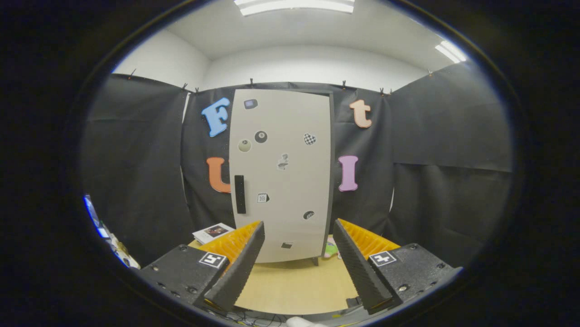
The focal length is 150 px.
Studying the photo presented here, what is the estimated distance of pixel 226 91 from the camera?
1.040m

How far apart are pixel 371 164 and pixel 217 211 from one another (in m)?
1.342

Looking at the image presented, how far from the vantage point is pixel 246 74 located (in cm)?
113.1

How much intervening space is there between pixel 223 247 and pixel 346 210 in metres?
1.158

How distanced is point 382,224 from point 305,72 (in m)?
1.751

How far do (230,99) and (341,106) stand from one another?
93.5 centimetres

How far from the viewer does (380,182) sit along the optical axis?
3.398ft

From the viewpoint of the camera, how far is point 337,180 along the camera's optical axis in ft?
3.545

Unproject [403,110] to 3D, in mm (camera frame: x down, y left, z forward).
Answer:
(-496, -862, 816)

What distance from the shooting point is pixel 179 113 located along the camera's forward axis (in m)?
0.880

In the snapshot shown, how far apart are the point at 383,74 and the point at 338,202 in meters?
1.601

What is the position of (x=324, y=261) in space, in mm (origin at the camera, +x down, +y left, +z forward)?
(638, -173, 649)

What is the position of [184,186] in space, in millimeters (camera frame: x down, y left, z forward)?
(220, 979, 1011)

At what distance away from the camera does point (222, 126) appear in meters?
1.040

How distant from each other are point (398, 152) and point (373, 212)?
1.995 feet

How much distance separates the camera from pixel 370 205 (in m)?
1.053

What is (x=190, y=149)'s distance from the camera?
1010 millimetres

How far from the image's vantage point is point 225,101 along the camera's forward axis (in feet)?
3.398
